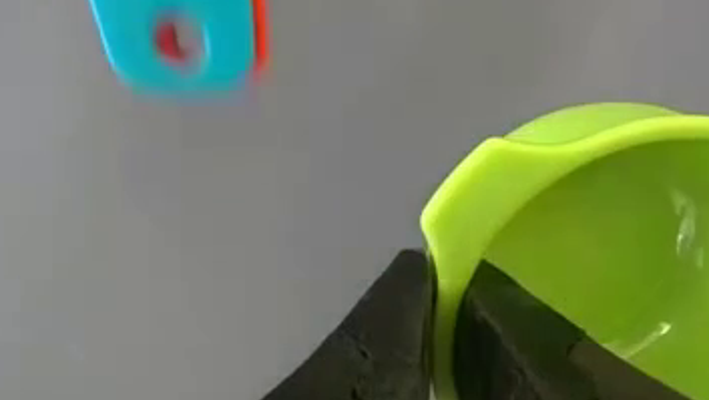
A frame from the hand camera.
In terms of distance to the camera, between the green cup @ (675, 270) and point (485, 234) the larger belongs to the green cup @ (675, 270).
